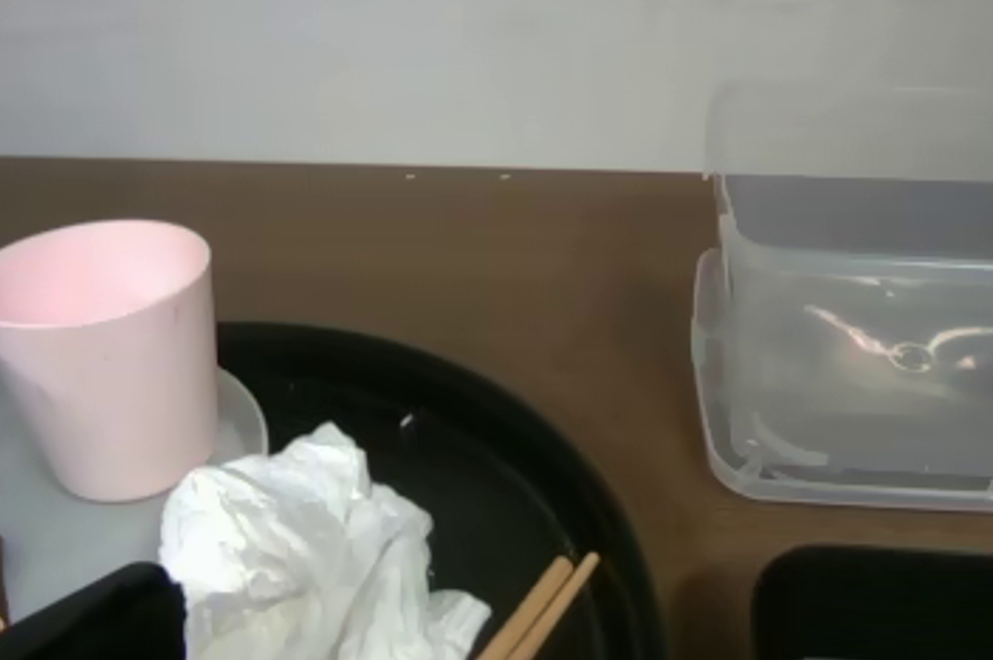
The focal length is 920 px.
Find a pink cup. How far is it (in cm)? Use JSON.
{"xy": [80, 339], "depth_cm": 28.4}
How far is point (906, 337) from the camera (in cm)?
31.1
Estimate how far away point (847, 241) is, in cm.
49.2
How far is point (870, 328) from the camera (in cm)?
31.0
